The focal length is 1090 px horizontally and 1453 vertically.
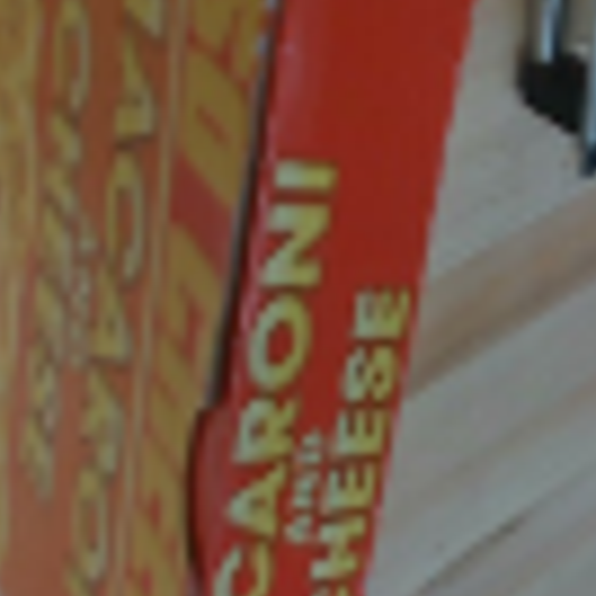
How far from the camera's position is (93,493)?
20.2 cm

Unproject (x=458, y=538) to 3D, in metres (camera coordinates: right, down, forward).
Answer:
(0.068, 0.076, 0.461)

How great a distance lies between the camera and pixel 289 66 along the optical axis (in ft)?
0.502

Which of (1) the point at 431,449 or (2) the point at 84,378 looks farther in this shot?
(1) the point at 431,449

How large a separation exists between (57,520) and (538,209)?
0.259 meters

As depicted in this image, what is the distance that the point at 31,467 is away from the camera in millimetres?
226

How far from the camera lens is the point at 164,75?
17.7 cm

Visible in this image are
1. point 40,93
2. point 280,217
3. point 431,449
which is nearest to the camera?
point 280,217

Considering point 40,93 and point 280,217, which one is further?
point 40,93

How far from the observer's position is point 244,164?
6.21 inches

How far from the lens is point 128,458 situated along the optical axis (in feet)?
0.623

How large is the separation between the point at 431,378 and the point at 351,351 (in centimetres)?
25.0

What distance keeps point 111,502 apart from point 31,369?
0.129ft

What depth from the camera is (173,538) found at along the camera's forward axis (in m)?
0.177

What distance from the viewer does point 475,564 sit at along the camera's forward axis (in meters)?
0.474

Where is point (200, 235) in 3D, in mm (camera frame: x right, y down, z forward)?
(-15, -7, 168)

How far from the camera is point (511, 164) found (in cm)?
41.0

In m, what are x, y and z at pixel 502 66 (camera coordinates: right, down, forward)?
(0.072, -0.061, 0.392)

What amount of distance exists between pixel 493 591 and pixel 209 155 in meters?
0.356

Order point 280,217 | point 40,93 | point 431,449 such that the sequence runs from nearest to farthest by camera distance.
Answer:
1. point 280,217
2. point 40,93
3. point 431,449

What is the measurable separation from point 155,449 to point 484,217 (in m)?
0.250

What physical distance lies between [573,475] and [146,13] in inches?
14.18
